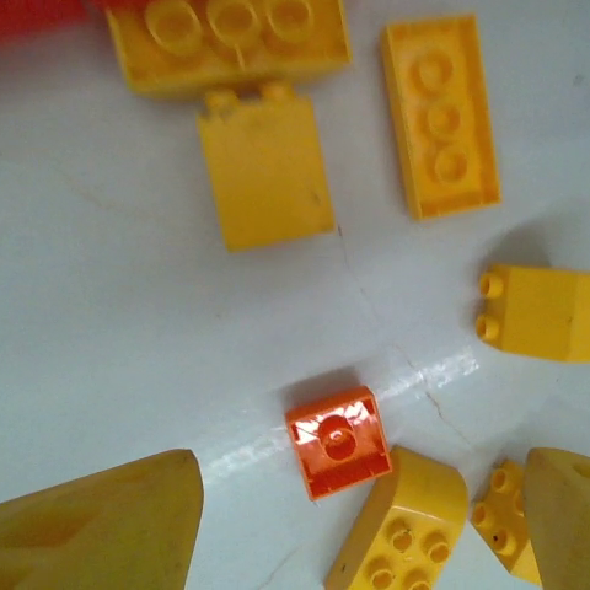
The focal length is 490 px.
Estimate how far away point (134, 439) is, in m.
0.165
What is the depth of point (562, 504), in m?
0.077
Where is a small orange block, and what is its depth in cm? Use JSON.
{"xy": [338, 440], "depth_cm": 17.2}
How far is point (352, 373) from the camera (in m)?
0.180
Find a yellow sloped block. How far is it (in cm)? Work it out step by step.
Location: (398, 526)
Edges: (360, 513), (448, 558)
Apparent span = sqrt((448 - 360)^2 + (558 - 513)^2) = 99 px
Real span ≈ 3.5 cm
Depth = focal length * real span / apparent span = 490 * 3.5 / 99 = 17.3 cm
